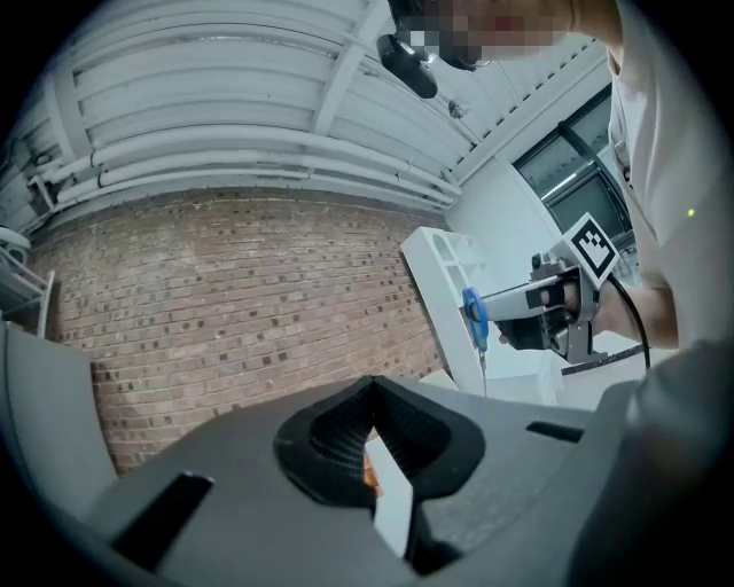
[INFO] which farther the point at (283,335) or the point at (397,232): The point at (397,232).
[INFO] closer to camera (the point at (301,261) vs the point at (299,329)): The point at (299,329).
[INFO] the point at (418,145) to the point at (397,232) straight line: 3.4 ft.
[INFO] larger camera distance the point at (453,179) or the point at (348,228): The point at (453,179).
